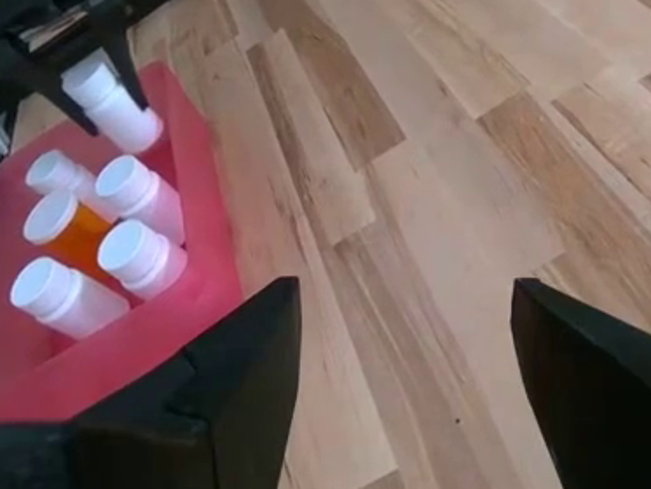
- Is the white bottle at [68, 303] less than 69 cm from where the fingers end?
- yes
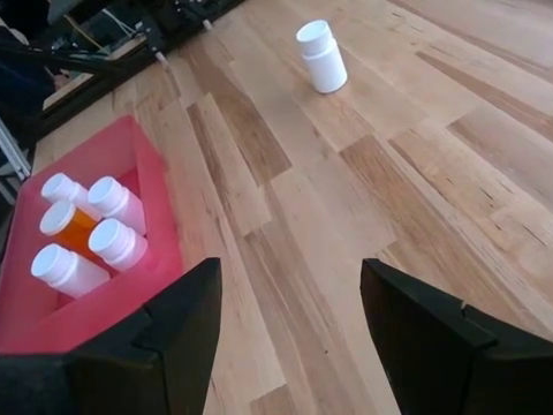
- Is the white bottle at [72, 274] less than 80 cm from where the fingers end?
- yes
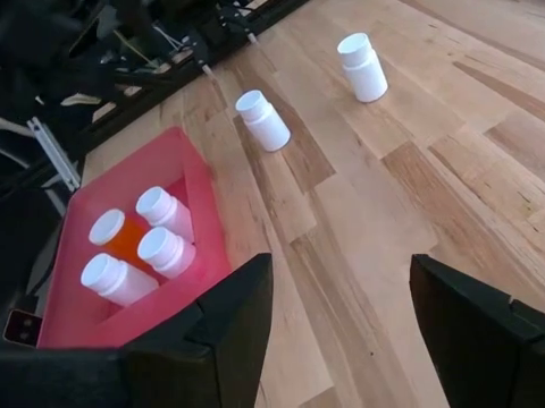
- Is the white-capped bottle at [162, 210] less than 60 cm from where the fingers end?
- yes
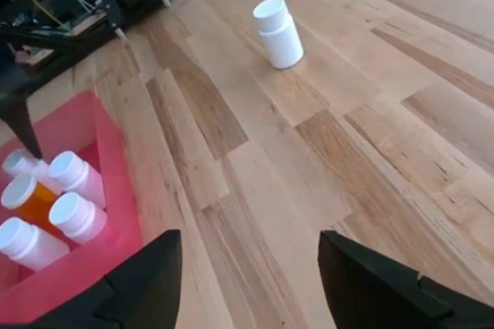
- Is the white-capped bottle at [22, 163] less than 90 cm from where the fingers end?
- yes
